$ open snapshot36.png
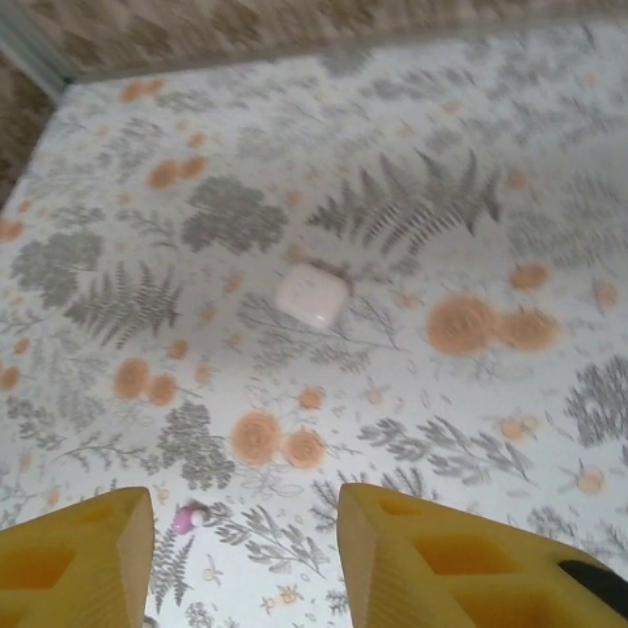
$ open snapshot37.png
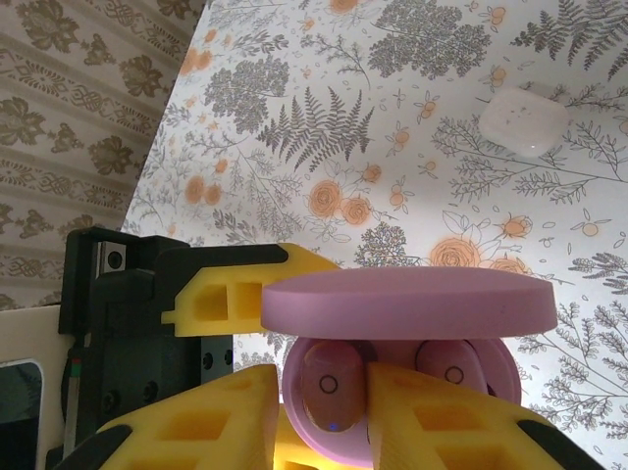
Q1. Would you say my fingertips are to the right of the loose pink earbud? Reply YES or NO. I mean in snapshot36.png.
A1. YES

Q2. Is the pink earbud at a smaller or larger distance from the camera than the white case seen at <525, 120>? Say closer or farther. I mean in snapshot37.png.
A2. closer

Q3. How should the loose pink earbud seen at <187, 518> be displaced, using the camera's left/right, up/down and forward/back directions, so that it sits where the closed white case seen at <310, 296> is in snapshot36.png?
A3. 9.6 cm right; 17.2 cm up; 0.9 cm forward

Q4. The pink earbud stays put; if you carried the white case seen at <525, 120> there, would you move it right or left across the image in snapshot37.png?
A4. left

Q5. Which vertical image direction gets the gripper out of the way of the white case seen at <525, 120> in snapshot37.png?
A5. down

